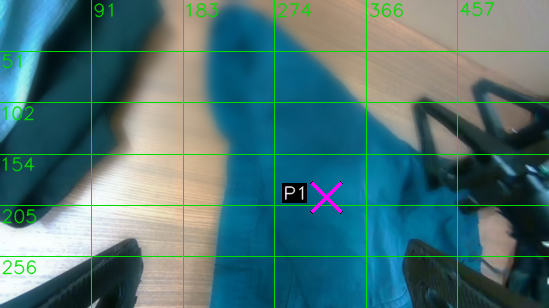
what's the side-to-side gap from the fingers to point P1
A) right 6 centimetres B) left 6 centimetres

A

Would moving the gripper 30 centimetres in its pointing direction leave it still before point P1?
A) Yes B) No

B

